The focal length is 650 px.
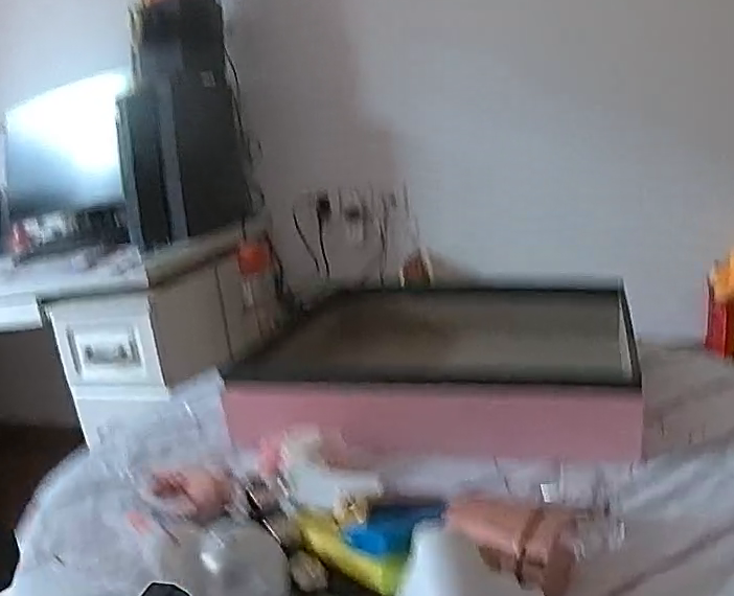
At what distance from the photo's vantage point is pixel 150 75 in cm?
136.7

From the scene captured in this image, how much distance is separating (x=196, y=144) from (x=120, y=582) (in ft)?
4.06

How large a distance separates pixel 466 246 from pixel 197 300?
2.094 ft

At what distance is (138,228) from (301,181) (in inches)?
17.13

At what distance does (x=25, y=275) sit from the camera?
1447 mm

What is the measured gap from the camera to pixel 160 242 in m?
1.40

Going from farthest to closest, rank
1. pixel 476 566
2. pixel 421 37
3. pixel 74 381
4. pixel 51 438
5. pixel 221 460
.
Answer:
1. pixel 51 438
2. pixel 421 37
3. pixel 74 381
4. pixel 221 460
5. pixel 476 566

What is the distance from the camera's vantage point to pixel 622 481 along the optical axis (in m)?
0.34

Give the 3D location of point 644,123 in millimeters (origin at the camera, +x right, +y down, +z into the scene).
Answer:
(610, -417, 1339)

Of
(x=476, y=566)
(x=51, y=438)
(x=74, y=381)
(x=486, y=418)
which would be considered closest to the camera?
(x=476, y=566)

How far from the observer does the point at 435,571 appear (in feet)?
0.74

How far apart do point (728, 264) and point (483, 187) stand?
60.6 centimetres

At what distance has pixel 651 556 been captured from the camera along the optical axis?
0.875ft

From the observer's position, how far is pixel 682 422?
39.6 cm

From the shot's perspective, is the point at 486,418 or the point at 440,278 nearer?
the point at 486,418

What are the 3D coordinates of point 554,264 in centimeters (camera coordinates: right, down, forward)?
(43.7, -8.6, 147.7)

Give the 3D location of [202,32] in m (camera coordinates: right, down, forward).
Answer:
(-0.405, -0.640, 1.424)

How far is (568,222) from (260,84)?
84.3cm

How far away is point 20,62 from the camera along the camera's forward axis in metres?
1.83

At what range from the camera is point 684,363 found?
49.6cm

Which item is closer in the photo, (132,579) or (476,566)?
(476,566)

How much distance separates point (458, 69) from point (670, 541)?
1.34 m

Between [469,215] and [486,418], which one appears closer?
[486,418]
